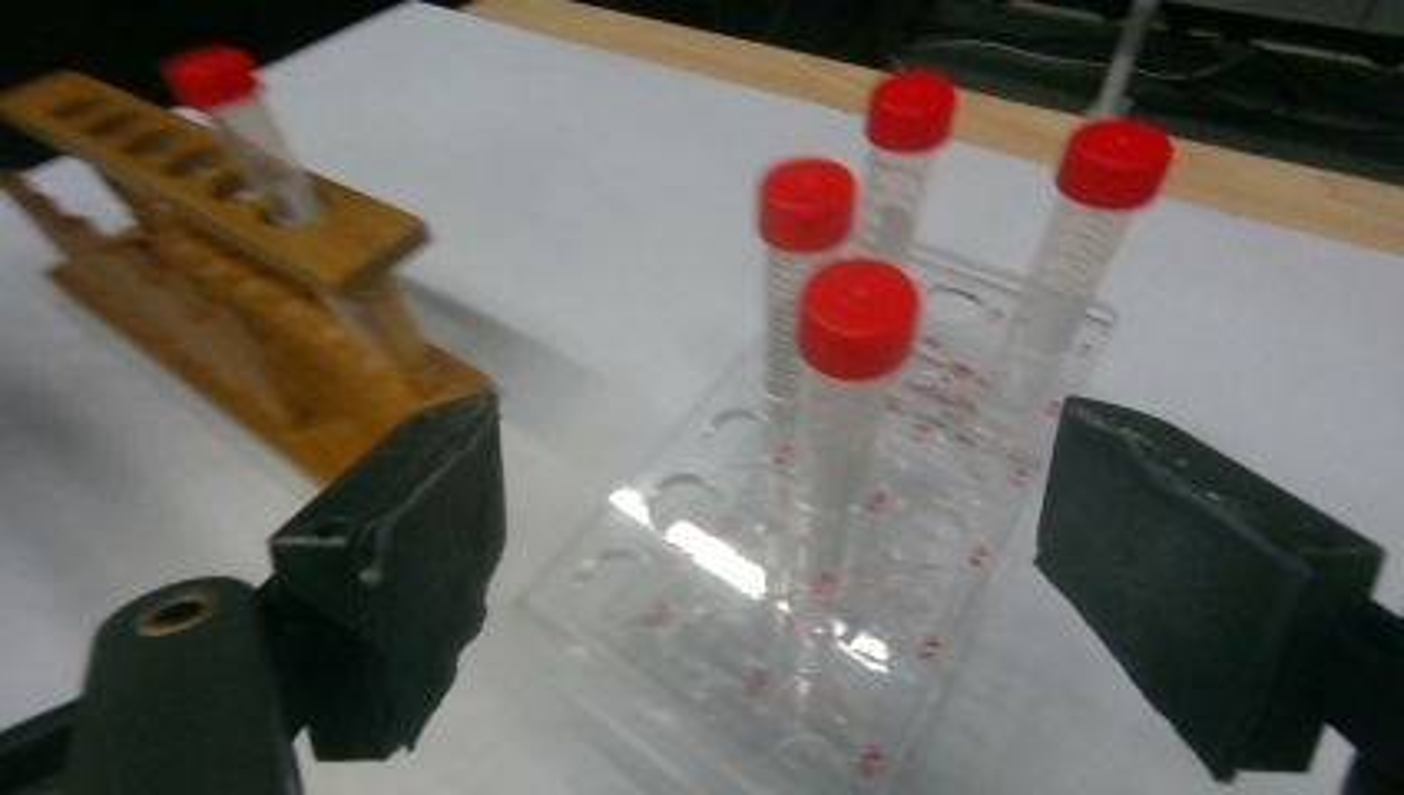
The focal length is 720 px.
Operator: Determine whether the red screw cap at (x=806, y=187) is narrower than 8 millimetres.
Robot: no
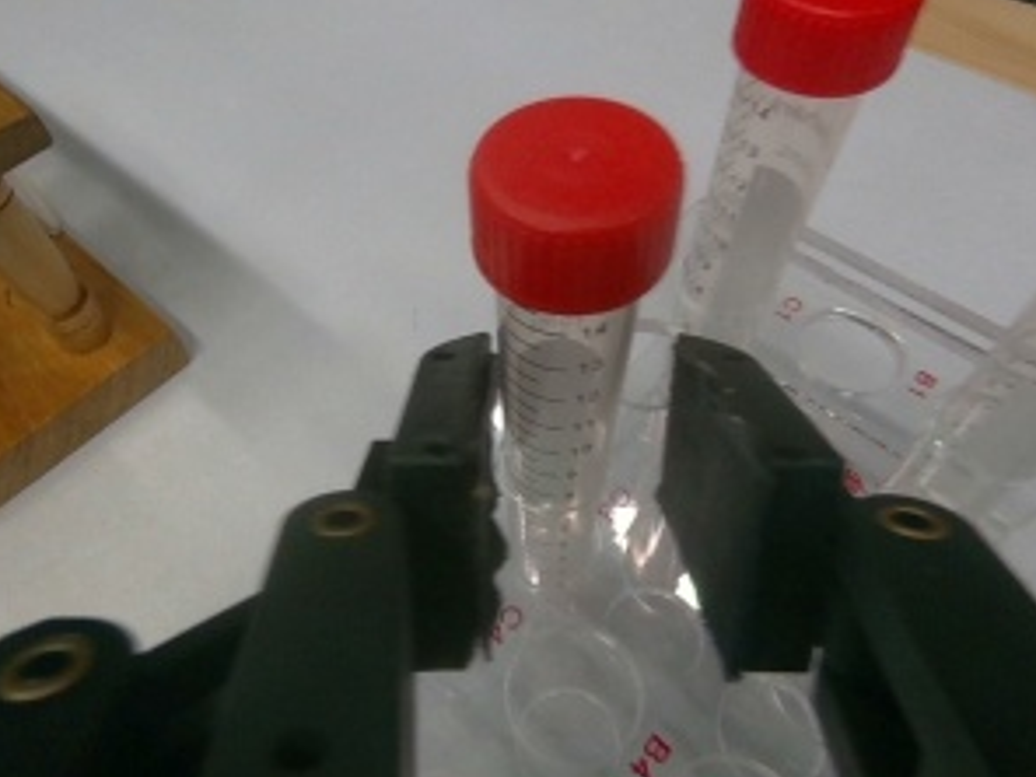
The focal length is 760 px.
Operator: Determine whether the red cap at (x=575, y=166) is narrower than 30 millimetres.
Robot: yes
